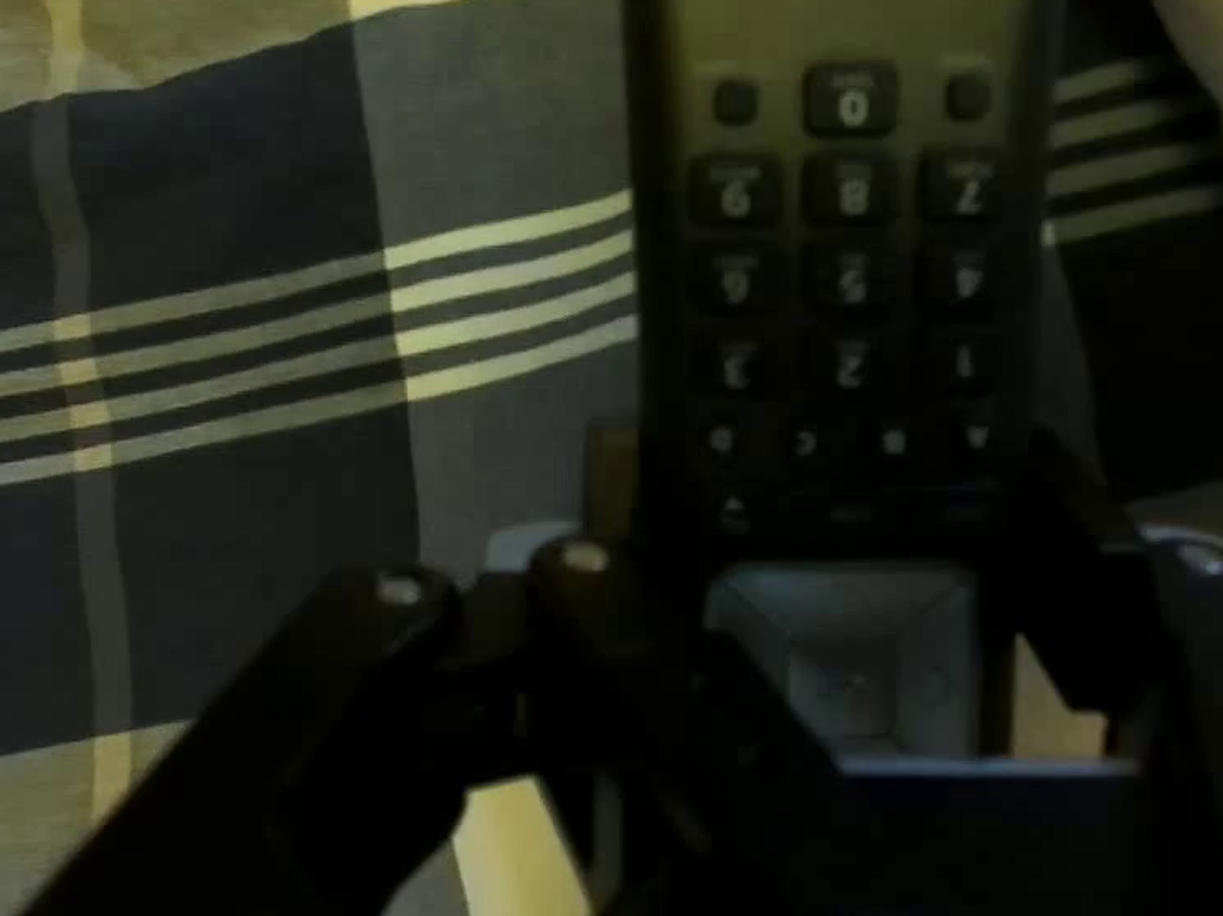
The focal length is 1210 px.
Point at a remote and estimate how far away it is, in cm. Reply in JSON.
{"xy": [839, 10], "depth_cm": 13.3}
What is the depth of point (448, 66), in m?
0.296
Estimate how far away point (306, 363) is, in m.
0.286
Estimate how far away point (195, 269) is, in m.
0.293
